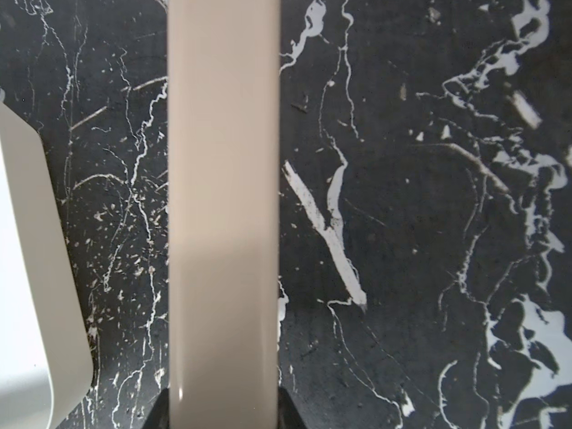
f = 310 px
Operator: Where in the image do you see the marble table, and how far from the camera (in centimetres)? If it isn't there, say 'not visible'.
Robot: (466, 236), 16.8 centimetres
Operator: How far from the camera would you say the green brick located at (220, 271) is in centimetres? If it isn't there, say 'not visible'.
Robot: not visible
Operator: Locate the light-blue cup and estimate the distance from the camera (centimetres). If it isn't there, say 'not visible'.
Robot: not visible
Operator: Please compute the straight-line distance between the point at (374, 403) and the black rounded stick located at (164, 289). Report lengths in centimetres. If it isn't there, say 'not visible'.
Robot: not visible
